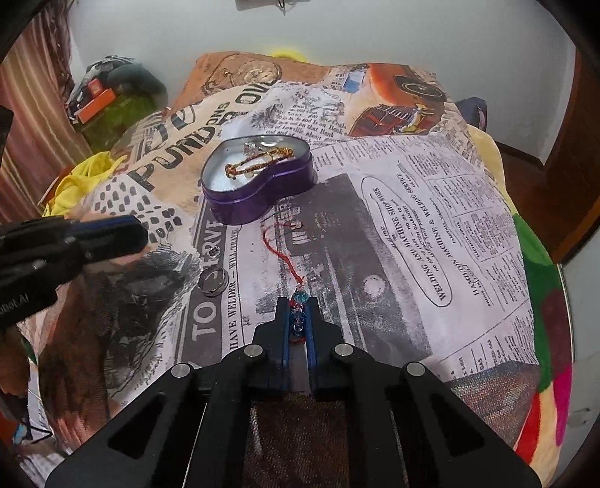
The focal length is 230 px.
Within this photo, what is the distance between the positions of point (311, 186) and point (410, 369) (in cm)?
17.1

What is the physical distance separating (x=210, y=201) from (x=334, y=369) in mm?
151

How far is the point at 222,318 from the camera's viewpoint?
12.8 cm

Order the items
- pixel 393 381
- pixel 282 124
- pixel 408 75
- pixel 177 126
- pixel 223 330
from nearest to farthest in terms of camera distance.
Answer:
1. pixel 393 381
2. pixel 223 330
3. pixel 282 124
4. pixel 177 126
5. pixel 408 75

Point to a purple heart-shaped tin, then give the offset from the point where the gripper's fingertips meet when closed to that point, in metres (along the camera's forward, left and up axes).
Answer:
[258,188], offset (0.044, 0.027, 0.083)

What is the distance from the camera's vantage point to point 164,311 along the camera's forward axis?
132mm

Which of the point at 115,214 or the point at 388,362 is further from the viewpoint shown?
the point at 115,214

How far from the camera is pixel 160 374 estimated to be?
100 mm

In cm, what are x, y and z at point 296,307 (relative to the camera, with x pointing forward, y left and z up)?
(12.0, -0.2, -3.1)

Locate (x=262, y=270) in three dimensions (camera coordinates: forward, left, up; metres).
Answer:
(0.147, 0.019, -0.014)

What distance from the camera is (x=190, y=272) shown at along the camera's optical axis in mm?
156

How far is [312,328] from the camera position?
0.306ft

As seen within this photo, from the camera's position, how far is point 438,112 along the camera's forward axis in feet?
1.053

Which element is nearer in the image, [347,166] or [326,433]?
[326,433]

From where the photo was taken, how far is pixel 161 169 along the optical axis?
212mm

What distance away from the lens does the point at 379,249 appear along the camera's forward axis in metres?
0.145

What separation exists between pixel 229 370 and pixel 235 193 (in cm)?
12.8

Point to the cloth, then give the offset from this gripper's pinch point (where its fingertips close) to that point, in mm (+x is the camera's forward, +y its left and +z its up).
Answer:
[431,225], offset (26, -106, 54)

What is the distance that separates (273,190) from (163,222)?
0.100m
